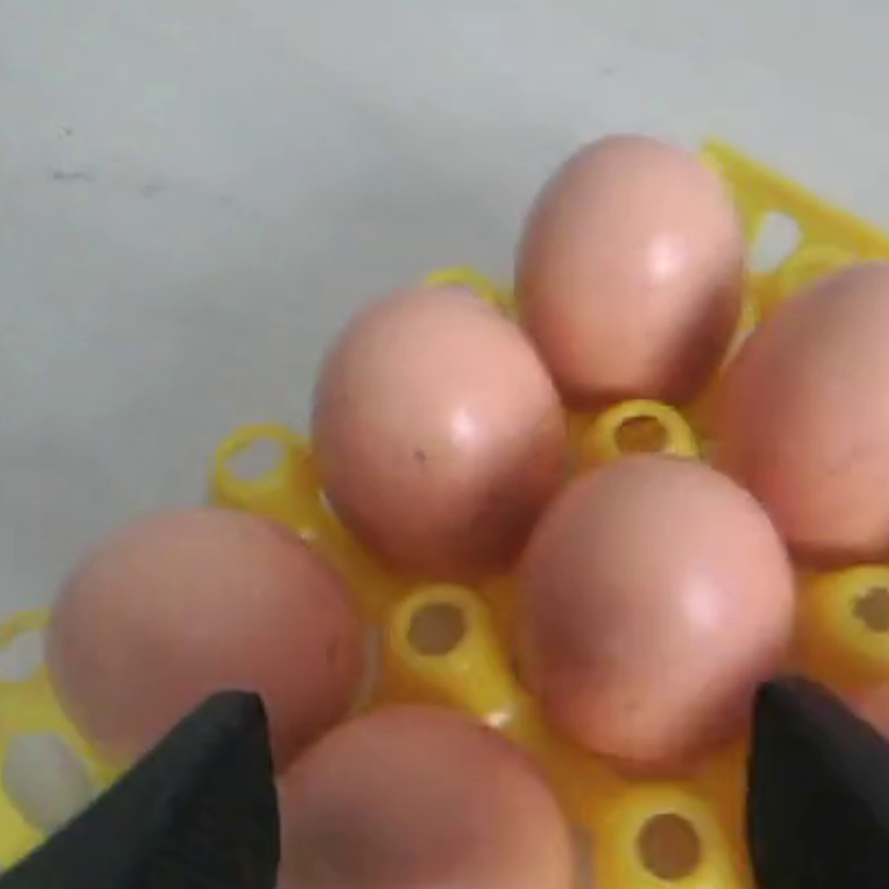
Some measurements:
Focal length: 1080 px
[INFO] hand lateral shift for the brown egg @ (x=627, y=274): 0.021 metres right
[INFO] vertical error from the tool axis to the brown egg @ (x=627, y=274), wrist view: 0.040 metres up
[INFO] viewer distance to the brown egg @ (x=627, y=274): 0.180 metres
